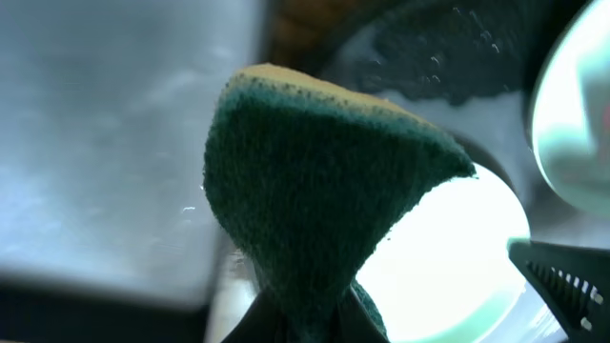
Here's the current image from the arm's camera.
<question>Estimate the distance from the camera to the spot at (149, 84). Give it in cm. Roughly is fine.</question>
<answer>19</answer>
<question>How far apart, point to point, are the spot at (149, 84) and the spot at (519, 67)? Give it in cm. Roughly is fine.</question>
<answer>24</answer>
<question>Tell me how far into the scene the spot at (519, 67) sits, measured from the camera. Give it in cm. Roughly is fine.</question>
<answer>21</answer>
<question>What's the distance between the spot at (81, 171) and the spot at (167, 279)? Give it in cm. Roughly is fine.</question>
<answer>10</answer>
<question>What's the camera depth reading for the spot at (488, 86)? Give it in cm. Roughly is fine.</question>
<answer>21</answer>
<question>What depth would a depth sensor at the camera report for the spot at (6, 215)? Give it in cm. Roughly is fine.</question>
<answer>21</answer>
